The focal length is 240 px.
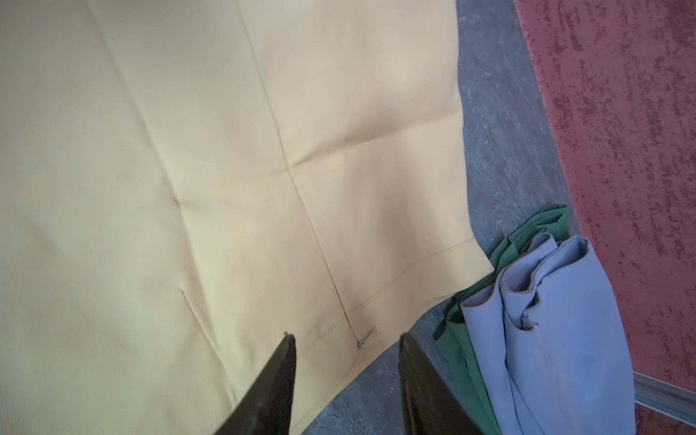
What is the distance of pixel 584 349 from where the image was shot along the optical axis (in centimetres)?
26.5

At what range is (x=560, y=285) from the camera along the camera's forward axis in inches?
10.45

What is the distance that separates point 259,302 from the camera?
17.8 centimetres

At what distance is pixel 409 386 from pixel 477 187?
0.26m

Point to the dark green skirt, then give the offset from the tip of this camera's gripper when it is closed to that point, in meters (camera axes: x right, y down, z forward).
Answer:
(466,369), offset (0.124, 0.098, 0.153)

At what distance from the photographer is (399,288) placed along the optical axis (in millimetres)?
232

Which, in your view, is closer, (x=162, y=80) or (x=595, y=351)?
(x=162, y=80)

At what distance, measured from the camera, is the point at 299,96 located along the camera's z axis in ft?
0.65

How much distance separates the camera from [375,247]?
223mm

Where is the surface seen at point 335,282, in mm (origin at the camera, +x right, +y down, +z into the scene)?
(-7, 54, 204)

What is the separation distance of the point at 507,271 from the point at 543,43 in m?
0.34

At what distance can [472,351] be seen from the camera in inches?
9.23

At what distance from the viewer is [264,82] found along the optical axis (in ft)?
0.61

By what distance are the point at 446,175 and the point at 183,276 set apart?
0.25m

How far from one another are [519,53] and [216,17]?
15.18 inches

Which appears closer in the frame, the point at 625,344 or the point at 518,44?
the point at 625,344

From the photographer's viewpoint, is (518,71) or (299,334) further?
(518,71)

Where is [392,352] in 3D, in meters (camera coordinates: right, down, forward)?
(0.045, 0.120, 0.225)
